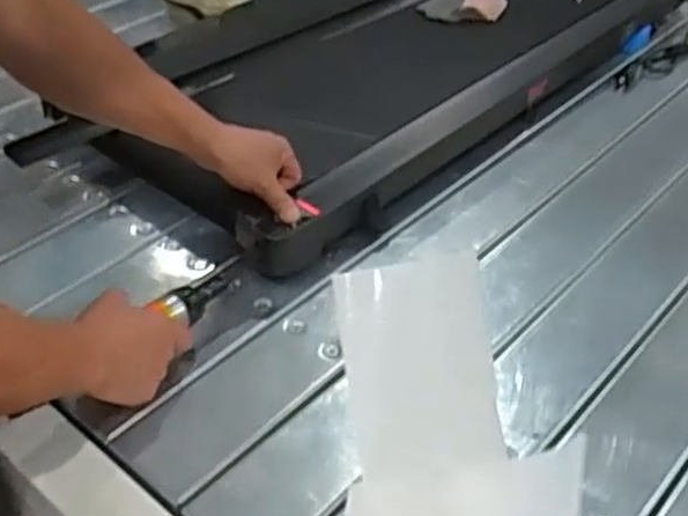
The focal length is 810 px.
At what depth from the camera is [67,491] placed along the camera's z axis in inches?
27.07

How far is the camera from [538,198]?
107.1 cm

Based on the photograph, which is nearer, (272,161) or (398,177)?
(272,161)

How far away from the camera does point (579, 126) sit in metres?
1.224

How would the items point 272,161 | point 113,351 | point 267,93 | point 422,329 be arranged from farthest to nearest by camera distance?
point 267,93
point 272,161
point 113,351
point 422,329

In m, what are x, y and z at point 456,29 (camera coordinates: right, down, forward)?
(0.177, -0.363, 1.316)

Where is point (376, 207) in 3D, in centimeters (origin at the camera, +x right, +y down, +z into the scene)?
(3.8, -6.0, 97.6)

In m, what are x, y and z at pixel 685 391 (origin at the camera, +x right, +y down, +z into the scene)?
(0.337, 0.133, 0.814)

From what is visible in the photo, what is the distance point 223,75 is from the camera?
1.183 meters

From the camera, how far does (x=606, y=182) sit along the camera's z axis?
43.86 inches

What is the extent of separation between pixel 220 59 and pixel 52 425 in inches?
26.87

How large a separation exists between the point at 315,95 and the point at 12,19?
497 millimetres

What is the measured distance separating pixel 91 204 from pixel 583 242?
24.32 inches

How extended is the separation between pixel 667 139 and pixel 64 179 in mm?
853

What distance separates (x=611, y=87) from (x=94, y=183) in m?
0.815

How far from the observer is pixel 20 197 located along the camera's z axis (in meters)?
1.086

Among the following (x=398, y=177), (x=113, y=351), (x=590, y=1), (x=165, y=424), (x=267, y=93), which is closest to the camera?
(x=113, y=351)

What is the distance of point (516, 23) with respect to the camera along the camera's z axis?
133.4 centimetres

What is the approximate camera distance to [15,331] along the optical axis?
20.18 inches

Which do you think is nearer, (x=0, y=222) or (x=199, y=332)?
(x=199, y=332)

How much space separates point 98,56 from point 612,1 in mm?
964

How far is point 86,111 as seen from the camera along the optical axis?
2.613ft

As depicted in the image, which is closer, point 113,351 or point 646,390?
point 113,351
